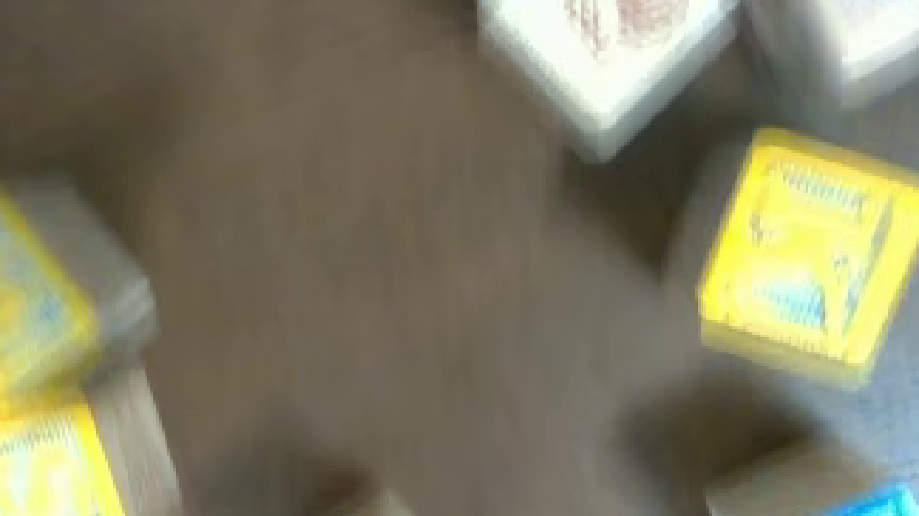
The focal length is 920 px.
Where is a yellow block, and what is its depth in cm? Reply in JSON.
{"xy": [821, 239], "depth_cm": 15.3}
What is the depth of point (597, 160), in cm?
18.3
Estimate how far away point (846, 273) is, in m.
0.153
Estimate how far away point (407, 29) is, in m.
0.182
